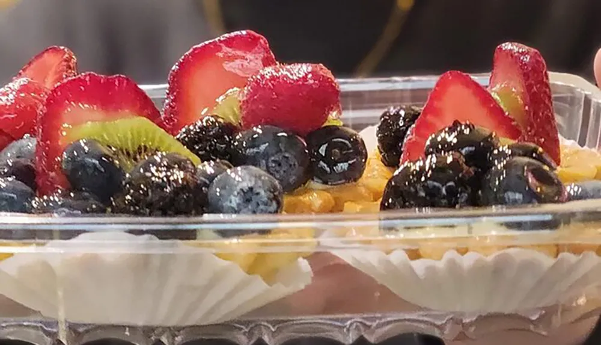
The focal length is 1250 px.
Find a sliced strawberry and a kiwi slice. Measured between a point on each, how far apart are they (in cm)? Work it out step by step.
Sliced strawberry: pixel (82, 111), depth ≈ 28.7 cm
Kiwi slice: pixel (131, 139), depth ≈ 28.4 cm
Gap in the image plane ≈ 1.3 cm
Depth gap = 28.7 − 28.4 = 0.3 cm
Straight-line distance = √(gap in the image plane² + depth gap²) = √(1.3² + 0.3²) = 1.3 cm
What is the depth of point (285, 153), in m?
0.280
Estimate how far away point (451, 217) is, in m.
0.252
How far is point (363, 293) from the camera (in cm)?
26.7
